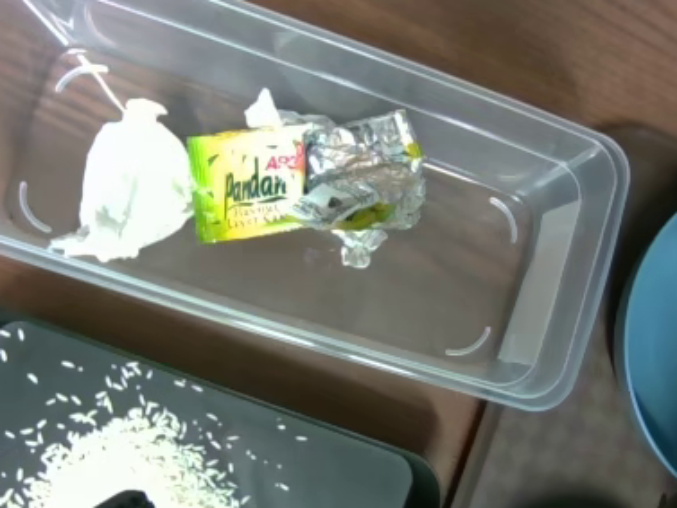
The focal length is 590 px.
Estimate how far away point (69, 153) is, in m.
0.33
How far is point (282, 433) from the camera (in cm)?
33.8
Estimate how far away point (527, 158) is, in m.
0.31
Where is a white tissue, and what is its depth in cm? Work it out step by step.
Pixel: (139, 178)
Edges: (85, 168), (191, 213)
Size in pixels = √((191 - 85)² + (213 - 168)²) = 115 px
Physical size ≈ 5.7 cm
Depth = focal length · physical size / size in pixels = 590 · 5.7 / 115 = 29.2 cm
